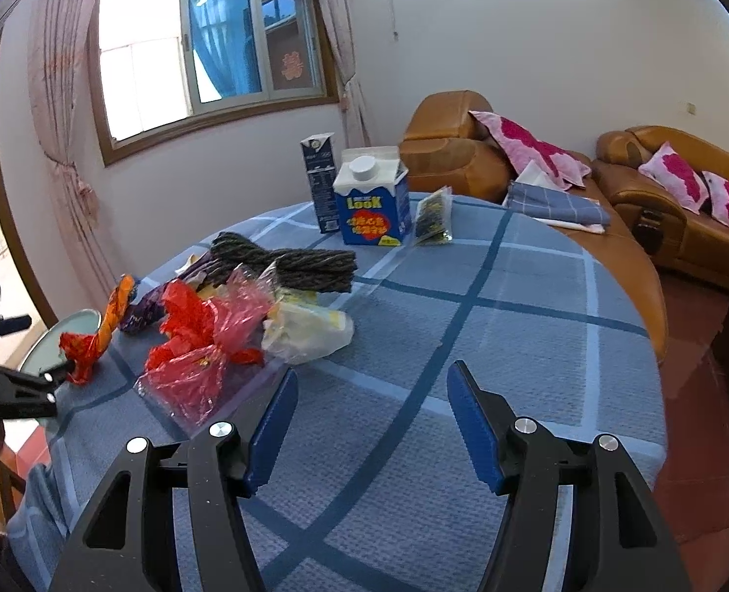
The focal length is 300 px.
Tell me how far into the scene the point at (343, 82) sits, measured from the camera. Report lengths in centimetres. 205.9
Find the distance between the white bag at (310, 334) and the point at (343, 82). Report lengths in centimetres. 258.6
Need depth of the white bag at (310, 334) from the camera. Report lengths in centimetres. 18.5
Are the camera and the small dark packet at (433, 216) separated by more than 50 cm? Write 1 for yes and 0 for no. 0
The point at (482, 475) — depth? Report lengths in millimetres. 69
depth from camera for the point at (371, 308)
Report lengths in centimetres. 25.9
